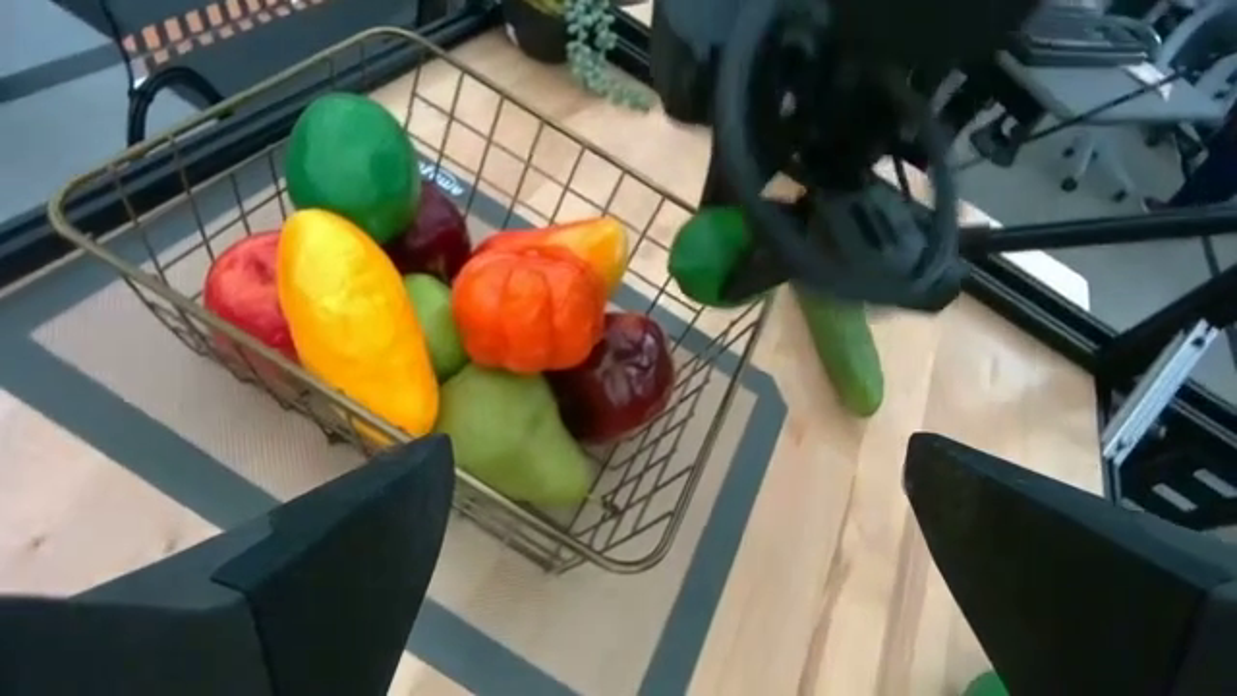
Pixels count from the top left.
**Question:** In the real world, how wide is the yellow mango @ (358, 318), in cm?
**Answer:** 5.2 centimeters.

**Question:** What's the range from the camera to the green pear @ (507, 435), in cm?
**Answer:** 30.9 centimeters.

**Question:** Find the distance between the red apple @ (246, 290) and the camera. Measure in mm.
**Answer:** 302 millimeters.

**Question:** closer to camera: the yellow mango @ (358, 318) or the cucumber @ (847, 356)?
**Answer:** The yellow mango.

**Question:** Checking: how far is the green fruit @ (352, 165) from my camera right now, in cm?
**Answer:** 30.7 centimeters.

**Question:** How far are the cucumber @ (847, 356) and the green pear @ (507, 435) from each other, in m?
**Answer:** 0.300 meters.

